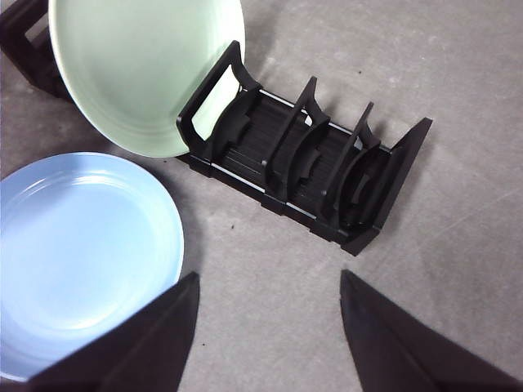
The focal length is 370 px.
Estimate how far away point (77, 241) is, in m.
0.34
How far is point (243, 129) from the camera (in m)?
0.35
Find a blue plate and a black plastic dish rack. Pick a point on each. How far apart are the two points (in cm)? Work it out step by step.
Blue plate: pixel (93, 236), depth ~ 33.8 cm
Black plastic dish rack: pixel (331, 196), depth ~ 30.3 cm
Difference across the image ~ 21.5 cm
Depth difference = 33.8 - 30.3 = 3.5 cm
Straight-line distance = sqrt(difference across the image**2 + depth difference**2) = sqrt(21.5**2 + 3.5**2) = 21.8 cm
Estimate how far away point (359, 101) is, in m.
0.42
